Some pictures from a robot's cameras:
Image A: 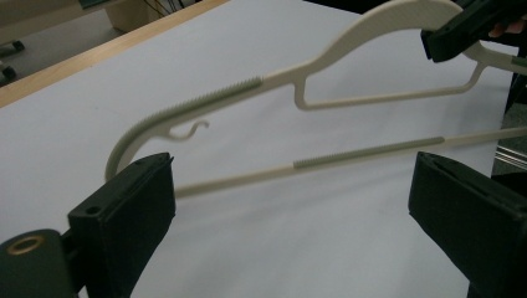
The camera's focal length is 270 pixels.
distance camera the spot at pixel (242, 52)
41.3 cm
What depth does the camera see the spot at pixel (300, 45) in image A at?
42.6 cm
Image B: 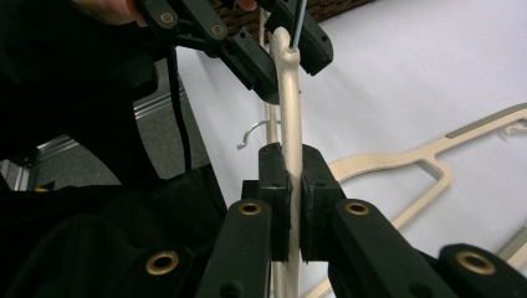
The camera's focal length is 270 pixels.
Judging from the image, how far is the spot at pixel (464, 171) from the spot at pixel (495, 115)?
6.1 cm
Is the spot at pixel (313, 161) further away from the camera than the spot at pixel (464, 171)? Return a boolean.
false
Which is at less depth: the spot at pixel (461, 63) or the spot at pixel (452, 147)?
the spot at pixel (452, 147)
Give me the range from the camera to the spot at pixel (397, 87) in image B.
26.7 cm
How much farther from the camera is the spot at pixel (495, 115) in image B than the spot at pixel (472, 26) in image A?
4.4 cm
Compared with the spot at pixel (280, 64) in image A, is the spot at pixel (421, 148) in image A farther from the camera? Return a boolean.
false
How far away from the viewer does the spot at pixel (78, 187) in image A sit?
25.0 cm
